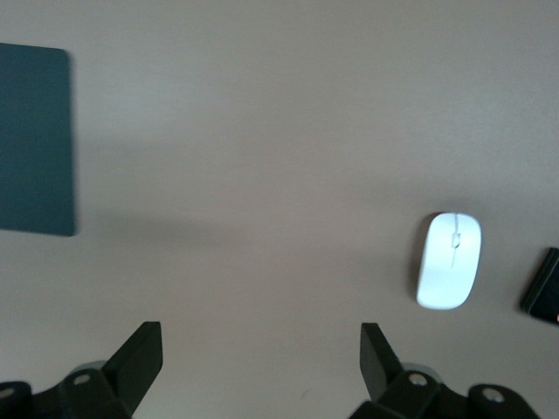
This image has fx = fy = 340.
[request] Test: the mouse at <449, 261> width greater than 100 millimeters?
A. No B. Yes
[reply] A
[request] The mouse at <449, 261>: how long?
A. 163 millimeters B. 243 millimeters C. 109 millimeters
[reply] C
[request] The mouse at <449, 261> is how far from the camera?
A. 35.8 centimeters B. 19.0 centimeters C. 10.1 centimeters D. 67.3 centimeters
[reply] A
